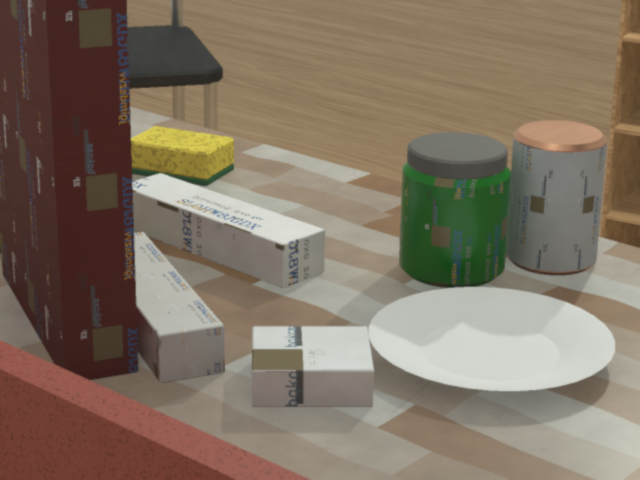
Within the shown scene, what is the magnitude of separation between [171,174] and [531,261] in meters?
0.38

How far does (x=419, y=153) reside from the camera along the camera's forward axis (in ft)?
3.72

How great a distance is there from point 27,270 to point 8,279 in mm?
84

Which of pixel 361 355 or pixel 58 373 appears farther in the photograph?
pixel 361 355

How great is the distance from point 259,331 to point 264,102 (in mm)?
3443

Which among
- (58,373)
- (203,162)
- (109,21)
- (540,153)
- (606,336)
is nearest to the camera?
(58,373)

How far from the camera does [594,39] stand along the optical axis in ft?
17.20

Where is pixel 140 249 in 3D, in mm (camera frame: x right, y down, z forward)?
(-137, 7, 1126)

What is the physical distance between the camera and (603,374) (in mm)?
1020

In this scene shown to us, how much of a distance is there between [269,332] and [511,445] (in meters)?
0.19

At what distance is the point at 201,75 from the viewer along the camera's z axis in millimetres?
2958

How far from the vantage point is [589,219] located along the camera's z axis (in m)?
1.17

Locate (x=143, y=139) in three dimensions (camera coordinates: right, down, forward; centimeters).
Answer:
(-16.7, -9.5, 139.9)

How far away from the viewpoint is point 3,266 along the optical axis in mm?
1158

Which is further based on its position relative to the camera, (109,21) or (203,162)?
(203,162)

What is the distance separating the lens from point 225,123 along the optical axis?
421.1 centimetres

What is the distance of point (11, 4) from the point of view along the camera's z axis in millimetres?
996
